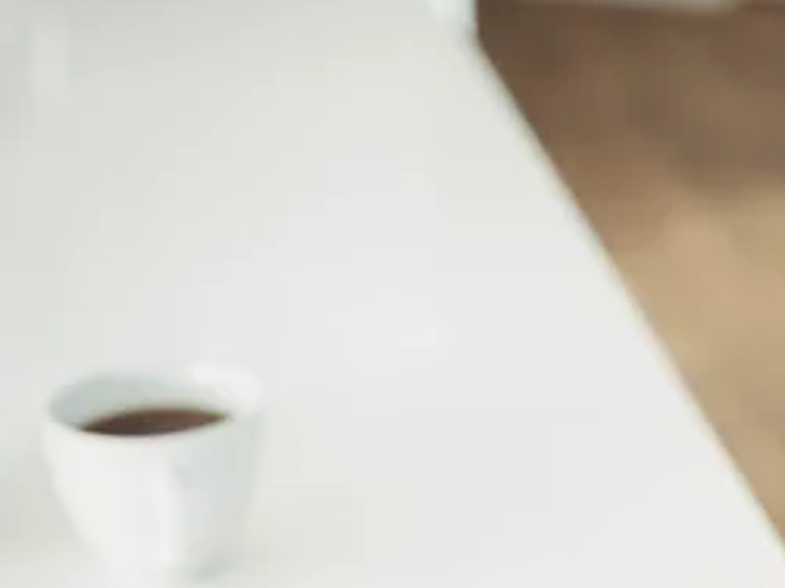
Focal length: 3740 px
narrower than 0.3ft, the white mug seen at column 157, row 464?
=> Yes
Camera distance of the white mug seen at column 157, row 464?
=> About 4.3ft
